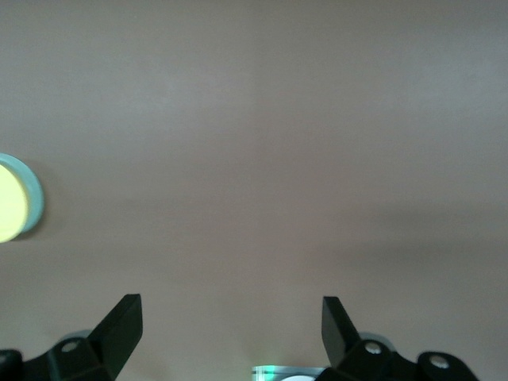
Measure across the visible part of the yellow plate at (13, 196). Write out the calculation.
True size ~ 13.3 cm
Opposite edges: (14, 175), (14, 237)
Size in pixels = 237 - 175 = 62 px
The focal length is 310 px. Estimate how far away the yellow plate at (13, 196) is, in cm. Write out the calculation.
Depth = focal length * true size / size in pixels = 310 * 13.3 / 62 = 66.5 cm
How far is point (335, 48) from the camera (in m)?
0.57
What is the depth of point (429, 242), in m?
0.61
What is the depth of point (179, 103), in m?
0.61
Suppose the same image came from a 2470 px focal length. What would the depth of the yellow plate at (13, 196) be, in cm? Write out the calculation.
Depth = focal length * true size / size in pixels = 2470 * 13.3 / 62 = 529.9 cm
